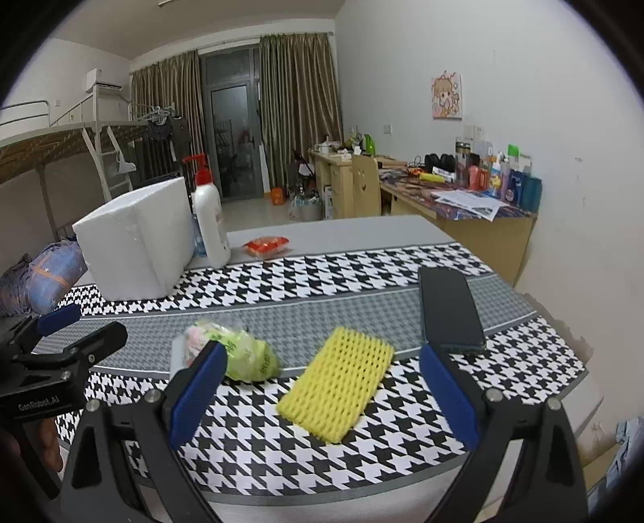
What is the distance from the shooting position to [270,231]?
1.759 ft

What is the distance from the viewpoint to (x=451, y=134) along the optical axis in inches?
44.97

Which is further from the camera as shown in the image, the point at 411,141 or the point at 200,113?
the point at 200,113

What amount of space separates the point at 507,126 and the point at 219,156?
381.2 cm

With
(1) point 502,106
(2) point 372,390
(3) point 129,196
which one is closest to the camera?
(2) point 372,390

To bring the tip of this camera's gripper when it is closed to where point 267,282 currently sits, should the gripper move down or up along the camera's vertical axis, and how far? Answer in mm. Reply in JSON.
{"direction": "up", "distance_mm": 24}

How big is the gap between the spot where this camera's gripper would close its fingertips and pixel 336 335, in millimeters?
124

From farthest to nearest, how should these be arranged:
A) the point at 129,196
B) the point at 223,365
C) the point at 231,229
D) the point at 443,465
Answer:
1. the point at 231,229
2. the point at 129,196
3. the point at 443,465
4. the point at 223,365

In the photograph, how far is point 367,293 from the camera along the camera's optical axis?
0.330 meters

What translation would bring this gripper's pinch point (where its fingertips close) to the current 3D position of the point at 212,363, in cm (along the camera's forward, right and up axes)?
(-3.5, -4.9, -0.2)

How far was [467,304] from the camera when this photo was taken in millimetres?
275

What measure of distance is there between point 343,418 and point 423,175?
3.642ft

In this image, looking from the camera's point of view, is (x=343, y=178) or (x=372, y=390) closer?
(x=372, y=390)

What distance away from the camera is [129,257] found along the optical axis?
28.8 cm

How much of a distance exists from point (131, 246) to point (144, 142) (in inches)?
161.55

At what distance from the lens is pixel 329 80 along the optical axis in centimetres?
287.6

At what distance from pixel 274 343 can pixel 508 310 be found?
318 mm

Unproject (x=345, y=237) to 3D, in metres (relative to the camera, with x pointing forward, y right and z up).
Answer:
(0.490, 0.046, 0.074)

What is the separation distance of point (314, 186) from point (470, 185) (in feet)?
7.494

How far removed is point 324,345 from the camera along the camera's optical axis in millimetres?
241

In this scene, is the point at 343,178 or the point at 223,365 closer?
the point at 223,365

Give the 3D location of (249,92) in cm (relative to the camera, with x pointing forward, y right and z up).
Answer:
(291.7, -111.8, 279.9)

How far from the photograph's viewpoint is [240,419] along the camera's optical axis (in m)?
0.181

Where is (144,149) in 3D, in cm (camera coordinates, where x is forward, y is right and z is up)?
(280.0, -285.0, 199.6)

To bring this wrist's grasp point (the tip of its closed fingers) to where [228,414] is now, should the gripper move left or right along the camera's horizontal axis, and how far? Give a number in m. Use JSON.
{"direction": "left", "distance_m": 0.085}

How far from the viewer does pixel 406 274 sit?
0.365 metres

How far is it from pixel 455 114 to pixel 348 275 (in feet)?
4.406
